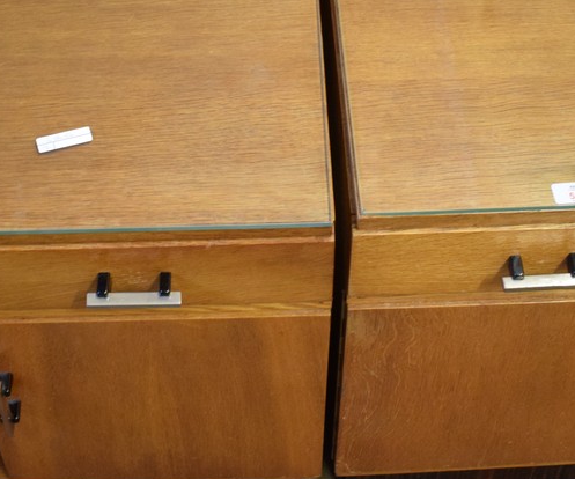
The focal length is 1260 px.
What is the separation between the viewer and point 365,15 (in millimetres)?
1294

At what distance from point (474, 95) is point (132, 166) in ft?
1.11

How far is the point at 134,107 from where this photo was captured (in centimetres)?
123

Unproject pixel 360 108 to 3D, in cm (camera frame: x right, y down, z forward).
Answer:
(7, -13, 122)

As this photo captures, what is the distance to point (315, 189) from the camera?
1166mm

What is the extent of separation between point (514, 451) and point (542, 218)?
417mm

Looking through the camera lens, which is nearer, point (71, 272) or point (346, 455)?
point (71, 272)

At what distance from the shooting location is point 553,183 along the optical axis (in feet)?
3.82

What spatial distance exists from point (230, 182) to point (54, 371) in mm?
309

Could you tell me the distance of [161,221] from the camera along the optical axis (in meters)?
1.15

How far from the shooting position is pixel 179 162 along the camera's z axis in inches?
46.8

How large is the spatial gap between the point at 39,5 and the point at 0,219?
28 centimetres

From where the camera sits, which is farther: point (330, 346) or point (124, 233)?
point (330, 346)

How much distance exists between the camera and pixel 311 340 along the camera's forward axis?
1296 mm

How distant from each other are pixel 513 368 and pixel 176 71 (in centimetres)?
48

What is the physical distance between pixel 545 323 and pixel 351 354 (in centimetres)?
20

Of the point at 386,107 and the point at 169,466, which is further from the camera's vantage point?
the point at 169,466

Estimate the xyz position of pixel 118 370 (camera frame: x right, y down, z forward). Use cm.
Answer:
(-18, 14, 133)

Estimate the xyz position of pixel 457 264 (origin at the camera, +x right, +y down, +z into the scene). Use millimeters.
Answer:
(163, 24, 1209)

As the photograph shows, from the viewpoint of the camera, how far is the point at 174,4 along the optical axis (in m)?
1.32

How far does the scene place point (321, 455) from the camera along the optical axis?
4.86ft
